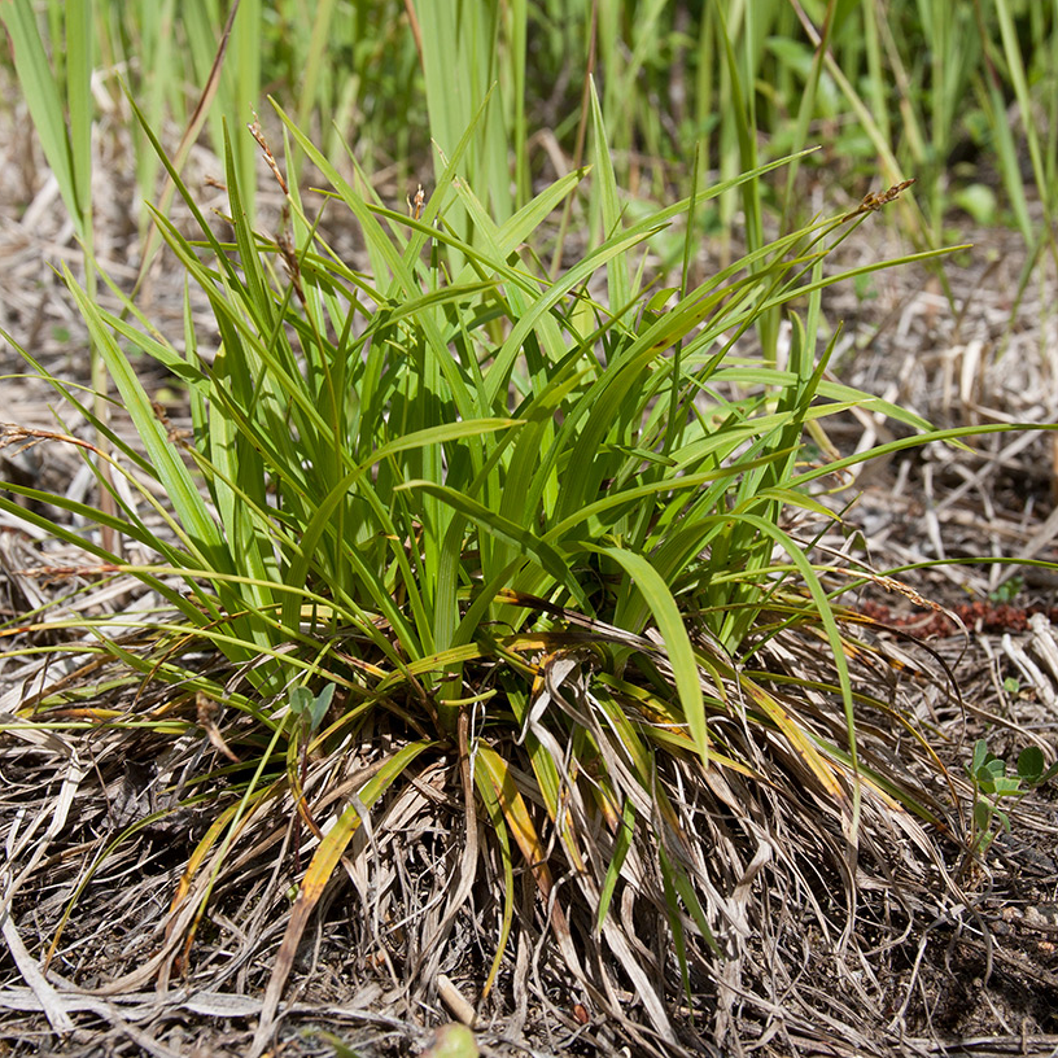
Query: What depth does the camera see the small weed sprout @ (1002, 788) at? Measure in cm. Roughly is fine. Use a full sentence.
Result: Along the camera's viewing axis, the small weed sprout @ (1002, 788) is 44 centimeters out.
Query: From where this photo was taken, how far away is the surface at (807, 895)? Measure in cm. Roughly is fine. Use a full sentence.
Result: In this image, the depth of the surface at (807, 895) is roughly 44 centimeters.
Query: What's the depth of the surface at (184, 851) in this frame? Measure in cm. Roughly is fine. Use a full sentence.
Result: The distance from the camera to the surface at (184, 851) is 45 centimeters.
